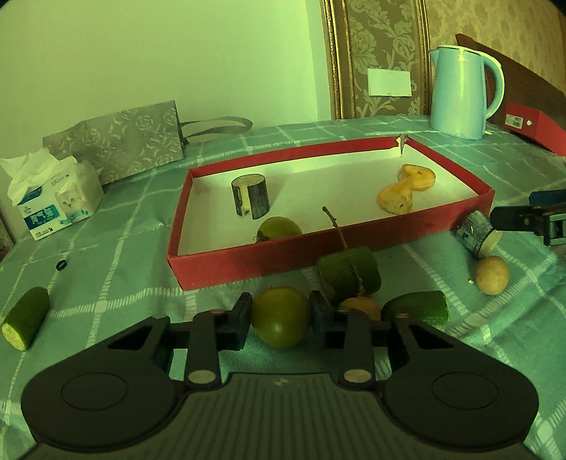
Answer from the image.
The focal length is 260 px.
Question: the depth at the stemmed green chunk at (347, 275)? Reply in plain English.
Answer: I'd say 15.5 cm.

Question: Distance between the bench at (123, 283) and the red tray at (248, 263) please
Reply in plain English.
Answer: approx 12.0 cm

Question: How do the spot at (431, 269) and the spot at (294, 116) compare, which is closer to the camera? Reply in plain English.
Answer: The spot at (431, 269) sits closer.

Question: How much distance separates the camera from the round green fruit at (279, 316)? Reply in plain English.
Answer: It's about 12.7 cm away.

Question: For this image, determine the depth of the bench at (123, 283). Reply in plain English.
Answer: I'd say 20.5 cm.

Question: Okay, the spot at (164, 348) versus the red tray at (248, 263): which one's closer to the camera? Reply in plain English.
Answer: The spot at (164, 348) is in front.

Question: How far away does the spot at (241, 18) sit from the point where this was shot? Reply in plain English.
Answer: Estimated at 56.4 cm.

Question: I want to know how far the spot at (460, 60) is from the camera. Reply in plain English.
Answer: Around 41.2 cm.

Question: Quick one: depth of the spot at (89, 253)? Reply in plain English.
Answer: Depth: 24.8 cm.

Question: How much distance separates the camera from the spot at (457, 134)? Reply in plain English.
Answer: Somewhere near 49.9 cm.

